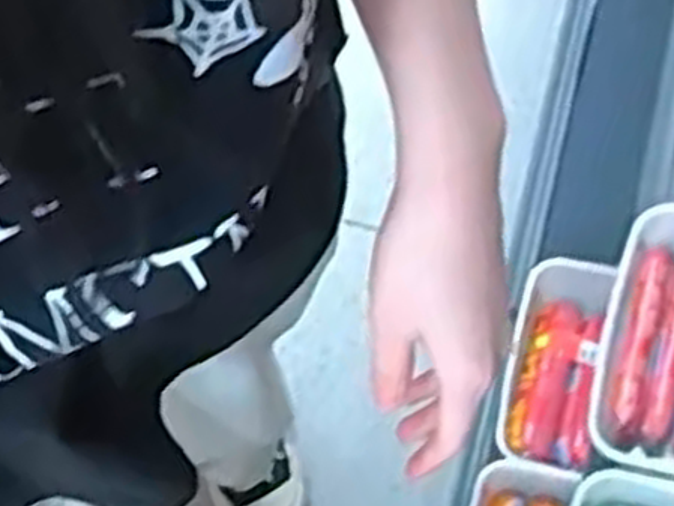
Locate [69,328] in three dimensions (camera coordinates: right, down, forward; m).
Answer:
(-0.081, 0.023, 0.331)

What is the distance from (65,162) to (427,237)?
175 mm

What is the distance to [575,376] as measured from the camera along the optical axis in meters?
1.126

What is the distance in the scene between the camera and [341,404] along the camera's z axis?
4.262ft

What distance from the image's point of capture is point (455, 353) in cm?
44.5

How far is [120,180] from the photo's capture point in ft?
0.975

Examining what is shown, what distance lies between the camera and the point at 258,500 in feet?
3.855

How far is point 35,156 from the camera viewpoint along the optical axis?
0.287m

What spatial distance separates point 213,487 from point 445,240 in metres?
0.810

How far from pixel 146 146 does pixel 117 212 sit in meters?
0.021

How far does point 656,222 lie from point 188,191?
67.5 cm

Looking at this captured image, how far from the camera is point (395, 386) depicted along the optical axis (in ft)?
1.566

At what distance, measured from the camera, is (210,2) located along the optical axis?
26.9 centimetres

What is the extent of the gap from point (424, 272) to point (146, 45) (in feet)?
0.612

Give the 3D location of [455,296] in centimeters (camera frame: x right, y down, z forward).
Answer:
(4.6, 1.7, 43.8)

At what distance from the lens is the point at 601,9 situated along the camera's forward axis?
52.26 inches

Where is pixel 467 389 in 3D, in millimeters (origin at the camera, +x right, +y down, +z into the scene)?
(53, 56, 453)
